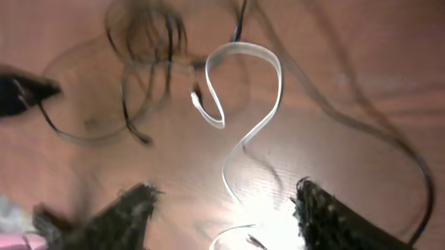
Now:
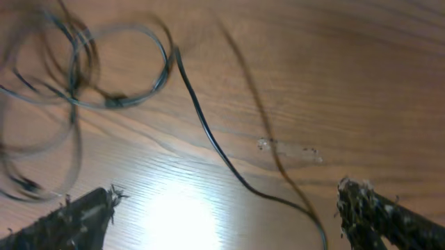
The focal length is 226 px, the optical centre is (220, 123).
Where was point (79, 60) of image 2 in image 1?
[172, 34]
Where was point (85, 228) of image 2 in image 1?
on the gripper
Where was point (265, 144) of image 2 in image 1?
[342, 78]
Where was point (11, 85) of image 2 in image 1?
[129, 65]
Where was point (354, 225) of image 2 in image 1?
on the gripper
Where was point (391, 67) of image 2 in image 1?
out of view
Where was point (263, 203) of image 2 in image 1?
[345, 139]
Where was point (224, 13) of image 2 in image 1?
out of view
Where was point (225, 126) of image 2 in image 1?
[298, 65]
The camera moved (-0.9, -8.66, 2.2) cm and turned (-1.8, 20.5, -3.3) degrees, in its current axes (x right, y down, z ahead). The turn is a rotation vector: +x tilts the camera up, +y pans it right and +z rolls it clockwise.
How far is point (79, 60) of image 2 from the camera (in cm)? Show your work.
Same point in image 1: (172, 34)
Lens distortion: small
Corrected for the turn = (172, 34) rotated by (1.8, -20.5, 3.3) degrees = (81, 5)
Disparity in y = 5 - 60 = -55 px
Pixels from centre = 5 - 123 = -118 px
Depth = (focal length * move down - pixels from centre * move ahead) / disparity = (226 * (-8.66) - (-118) * 2.2) / (-55) = (-1957.16 - (-259.6)) / (-55) = -1697.56 / (-55) = 30.9 cm
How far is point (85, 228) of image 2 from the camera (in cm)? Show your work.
Same point in image 1: it moves with the camera, so can't triangulate
Depth ≈ 8.0 cm
